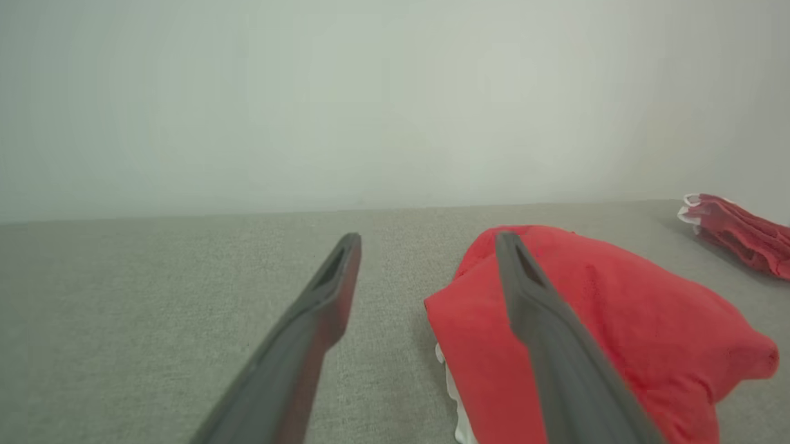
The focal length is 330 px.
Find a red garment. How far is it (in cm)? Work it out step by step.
Location: (777, 250)
Edge pixels: (752, 267), (771, 222)
Span in pixels = sqrt((771 - 752)^2 + (267 - 222)^2) = 49 px
Actual span ≈ 5.3 cm
Depth = focal length * actual span / span in pixels = 330 * 5.3 / 49 = 35.7 cm
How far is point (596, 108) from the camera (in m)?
0.576
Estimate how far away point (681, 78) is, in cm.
59.9
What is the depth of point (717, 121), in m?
0.687
